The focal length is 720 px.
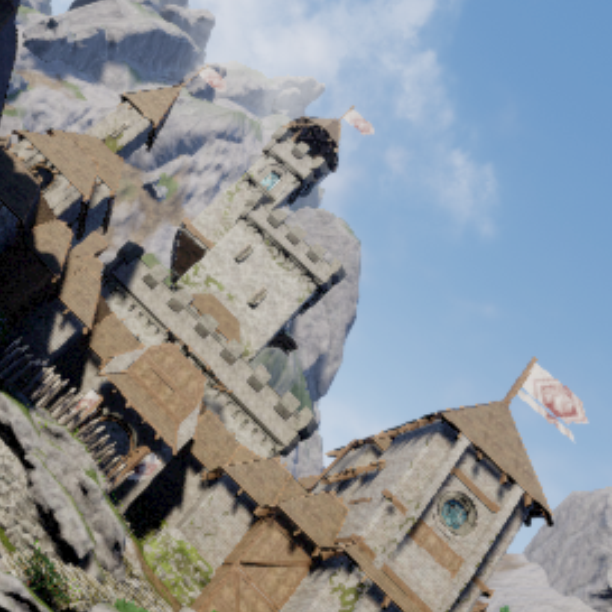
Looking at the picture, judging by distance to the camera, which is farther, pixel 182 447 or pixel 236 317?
pixel 236 317

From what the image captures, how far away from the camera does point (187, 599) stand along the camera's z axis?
1598 inches

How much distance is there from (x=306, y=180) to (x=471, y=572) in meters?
46.9

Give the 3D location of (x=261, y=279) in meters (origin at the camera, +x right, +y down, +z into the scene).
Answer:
(-4.64, -2.90, 70.58)

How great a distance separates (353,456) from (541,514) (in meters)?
13.0

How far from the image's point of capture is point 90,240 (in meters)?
69.6

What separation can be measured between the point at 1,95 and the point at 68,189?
1368cm

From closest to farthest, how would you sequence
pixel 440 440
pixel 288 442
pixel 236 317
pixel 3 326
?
pixel 3 326 → pixel 440 440 → pixel 288 442 → pixel 236 317

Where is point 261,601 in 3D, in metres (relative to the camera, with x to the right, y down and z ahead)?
(-2.74, 14.38, 39.56)

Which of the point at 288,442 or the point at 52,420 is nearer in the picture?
the point at 52,420

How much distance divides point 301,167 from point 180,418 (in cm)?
4166

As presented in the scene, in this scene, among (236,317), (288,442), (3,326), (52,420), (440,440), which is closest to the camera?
(52,420)

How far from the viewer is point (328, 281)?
237 ft

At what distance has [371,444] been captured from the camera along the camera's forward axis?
50655 millimetres

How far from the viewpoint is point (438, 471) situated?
135ft

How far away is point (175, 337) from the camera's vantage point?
6024 centimetres

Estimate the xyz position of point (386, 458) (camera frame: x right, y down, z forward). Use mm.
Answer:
(4104, 8351, 46032)

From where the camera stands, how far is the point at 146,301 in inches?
2374

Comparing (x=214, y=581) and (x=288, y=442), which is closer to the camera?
(x=214, y=581)

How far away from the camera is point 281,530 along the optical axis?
1609 inches

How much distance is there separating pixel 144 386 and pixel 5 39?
22.2m

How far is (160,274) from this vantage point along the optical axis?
60883 mm

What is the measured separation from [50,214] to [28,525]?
19126 millimetres
